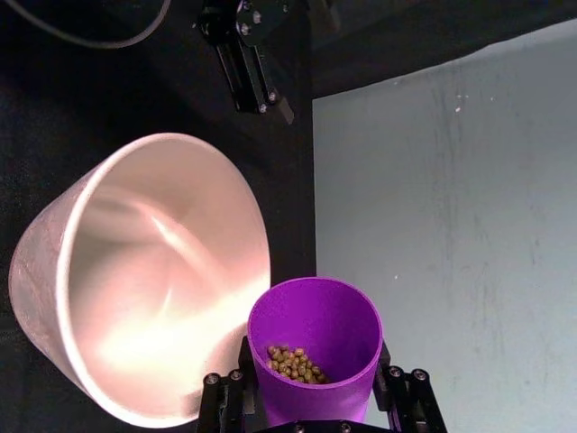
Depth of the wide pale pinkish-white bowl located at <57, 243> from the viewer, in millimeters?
Approx. 123mm
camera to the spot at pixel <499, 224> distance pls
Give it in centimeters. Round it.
Approx. 64cm
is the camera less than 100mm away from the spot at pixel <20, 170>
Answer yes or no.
No
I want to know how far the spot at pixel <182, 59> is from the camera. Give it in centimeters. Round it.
Approx. 29cm
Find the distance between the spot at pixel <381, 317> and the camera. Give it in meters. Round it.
Approx. 0.72m
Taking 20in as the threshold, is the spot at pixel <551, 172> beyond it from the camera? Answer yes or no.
Yes
